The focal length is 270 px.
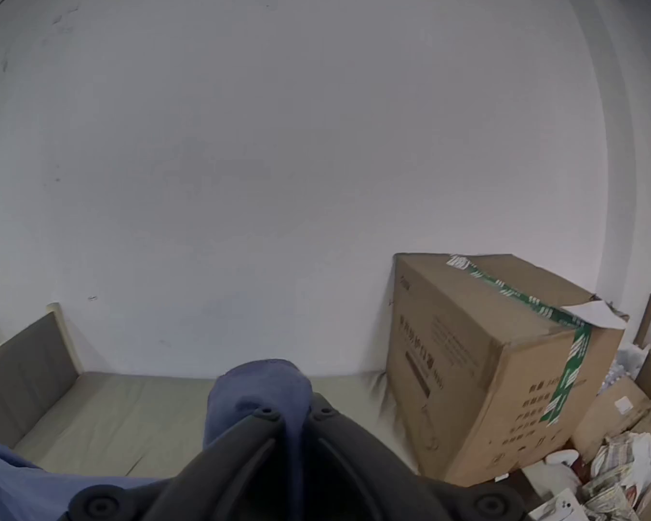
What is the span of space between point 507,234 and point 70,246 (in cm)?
186.3

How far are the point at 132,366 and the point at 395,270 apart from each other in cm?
122.6

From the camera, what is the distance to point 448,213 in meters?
0.97

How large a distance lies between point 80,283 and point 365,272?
1212 mm

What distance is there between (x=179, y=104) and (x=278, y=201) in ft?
1.66

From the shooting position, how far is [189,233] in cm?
88.4

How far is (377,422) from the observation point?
0.81 metres

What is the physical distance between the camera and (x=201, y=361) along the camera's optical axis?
1.01 meters

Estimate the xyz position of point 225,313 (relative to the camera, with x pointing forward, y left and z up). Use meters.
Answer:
(0.969, 0.375, -0.196)

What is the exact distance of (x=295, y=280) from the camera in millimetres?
970

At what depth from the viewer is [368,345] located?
3.503 ft

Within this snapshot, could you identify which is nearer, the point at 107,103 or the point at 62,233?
the point at 107,103

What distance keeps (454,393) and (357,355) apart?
57.4 cm

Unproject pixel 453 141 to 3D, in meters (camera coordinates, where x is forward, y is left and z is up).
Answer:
(0.900, -0.480, 0.442)

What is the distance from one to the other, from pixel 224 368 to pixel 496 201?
131.5 centimetres

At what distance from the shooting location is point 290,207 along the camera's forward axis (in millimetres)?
905

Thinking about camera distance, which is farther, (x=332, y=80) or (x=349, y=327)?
(x=349, y=327)

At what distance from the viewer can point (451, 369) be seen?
56.3cm

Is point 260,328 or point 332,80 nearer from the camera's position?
point 332,80

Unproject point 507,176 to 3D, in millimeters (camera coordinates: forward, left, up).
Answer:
(952, -756, 355)

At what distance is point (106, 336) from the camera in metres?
0.93
